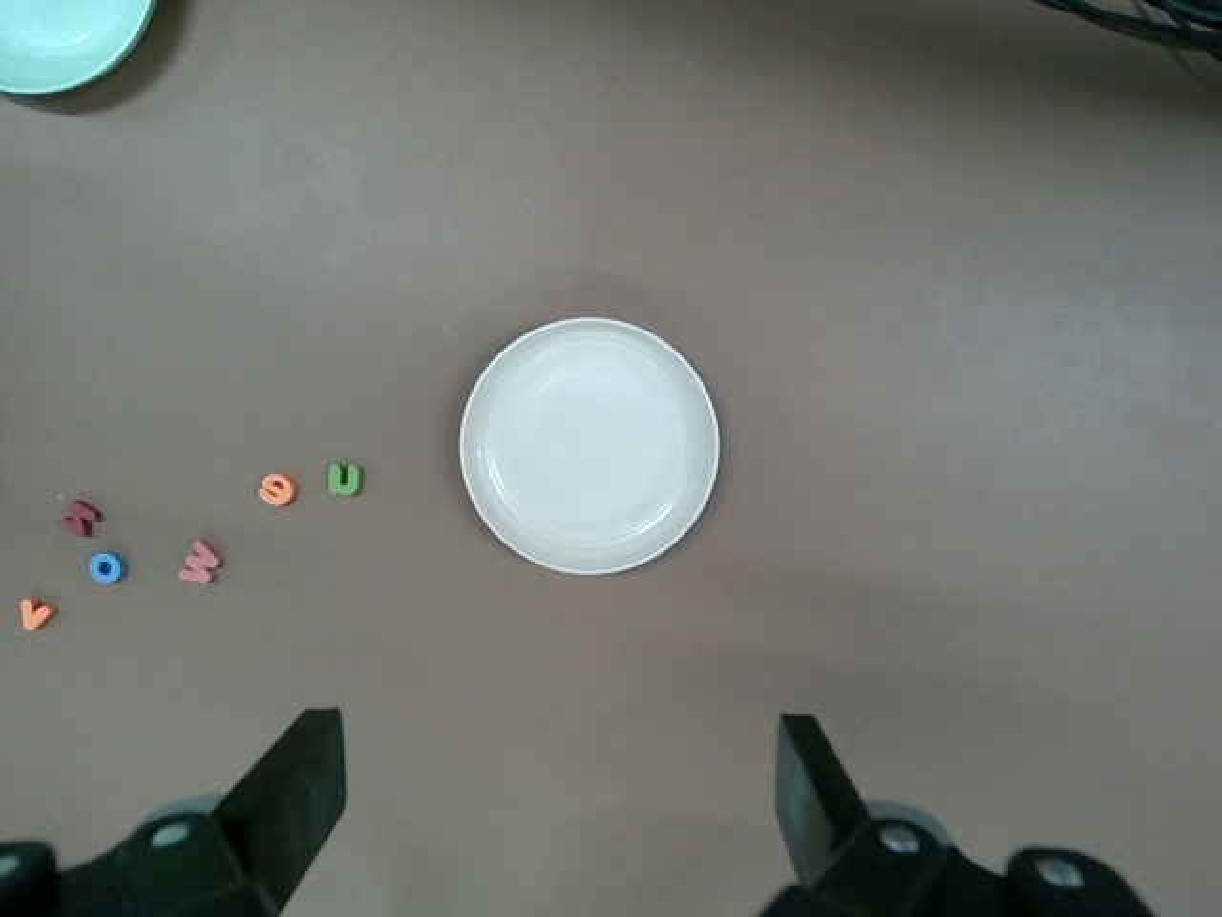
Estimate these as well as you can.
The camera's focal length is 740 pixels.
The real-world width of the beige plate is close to 20.1 cm.
